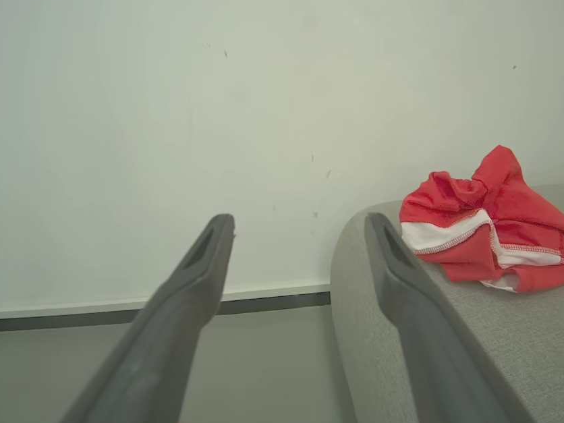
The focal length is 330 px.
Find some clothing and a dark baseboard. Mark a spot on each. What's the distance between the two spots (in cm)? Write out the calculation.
Clothing: pixel (482, 227), depth ≈ 33.5 cm
Dark baseboard: pixel (308, 299), depth ≈ 82.3 cm
Difference in the image plane ≈ 26.8 cm
Depth difference = 82.3 - 33.5 = 48.8 cm
Straight-line distance = sqrt(difference in the image plane^2 + depth difference^2) = sqrt(26.8^2 + 48.8^2) = 55.7 cm
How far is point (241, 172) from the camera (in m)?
0.70
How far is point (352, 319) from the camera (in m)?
0.47
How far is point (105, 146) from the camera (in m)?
0.66
